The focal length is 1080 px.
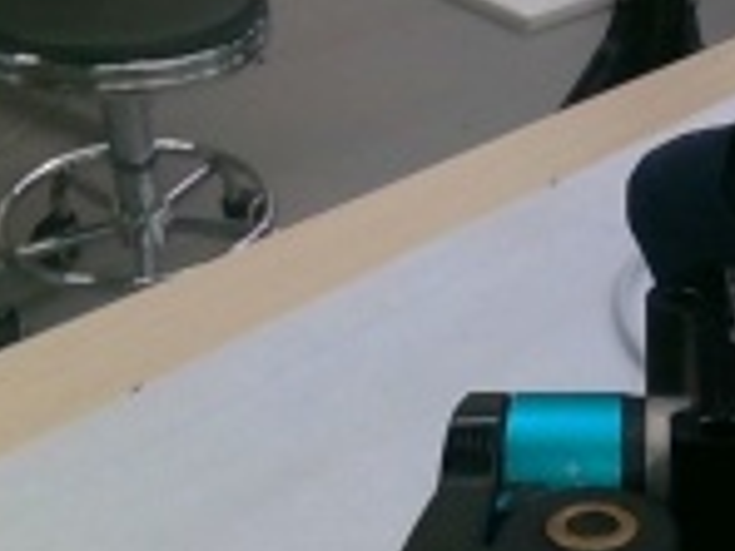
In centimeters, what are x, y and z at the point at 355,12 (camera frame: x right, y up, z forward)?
(-1.4, 52.6, 224.9)

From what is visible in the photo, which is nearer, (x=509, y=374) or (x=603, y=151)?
(x=509, y=374)

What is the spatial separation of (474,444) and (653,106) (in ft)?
1.730

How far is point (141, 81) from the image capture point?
112.9 cm

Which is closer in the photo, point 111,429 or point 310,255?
point 111,429

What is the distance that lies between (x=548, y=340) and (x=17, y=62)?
84.6 centimetres

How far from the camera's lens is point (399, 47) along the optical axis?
2.123 m

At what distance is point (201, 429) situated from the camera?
366 millimetres

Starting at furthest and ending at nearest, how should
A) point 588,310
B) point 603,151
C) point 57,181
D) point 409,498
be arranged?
1. point 57,181
2. point 603,151
3. point 588,310
4. point 409,498

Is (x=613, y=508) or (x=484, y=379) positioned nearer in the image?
(x=613, y=508)

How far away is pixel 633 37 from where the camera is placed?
140.8 centimetres

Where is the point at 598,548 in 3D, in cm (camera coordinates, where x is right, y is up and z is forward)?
(1.5, -1.8, 6.8)

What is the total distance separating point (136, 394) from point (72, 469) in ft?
0.116

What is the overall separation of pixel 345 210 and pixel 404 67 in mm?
1582

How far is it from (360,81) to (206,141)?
12.41 inches

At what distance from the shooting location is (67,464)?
357mm

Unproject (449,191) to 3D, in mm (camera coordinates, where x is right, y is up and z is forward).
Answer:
(40, 40, 516)

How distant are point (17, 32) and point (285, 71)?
0.928 meters

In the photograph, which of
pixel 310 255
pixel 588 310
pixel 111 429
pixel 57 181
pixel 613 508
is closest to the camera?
pixel 613 508

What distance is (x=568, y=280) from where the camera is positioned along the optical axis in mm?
424

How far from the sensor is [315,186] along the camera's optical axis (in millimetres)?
1722

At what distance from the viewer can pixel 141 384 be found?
385mm

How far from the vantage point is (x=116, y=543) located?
0.330m
